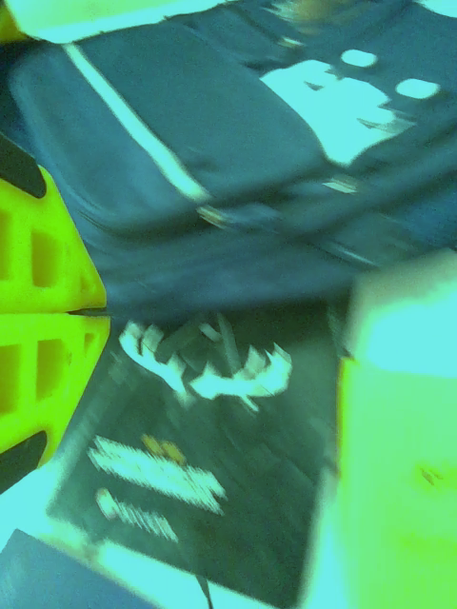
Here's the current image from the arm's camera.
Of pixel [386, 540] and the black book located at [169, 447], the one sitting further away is the black book located at [169, 447].
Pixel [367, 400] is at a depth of 0.189 m.
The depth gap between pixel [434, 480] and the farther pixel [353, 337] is 0.046 m.
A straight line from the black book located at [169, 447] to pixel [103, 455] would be 0.034 m long.
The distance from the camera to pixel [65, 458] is 0.187 m.
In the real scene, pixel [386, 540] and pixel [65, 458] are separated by 0.152 m, point to point.
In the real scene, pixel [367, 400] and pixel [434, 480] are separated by 0.044 m, point to point.
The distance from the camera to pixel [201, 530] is 0.163 m.
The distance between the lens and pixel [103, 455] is 0.186 m.
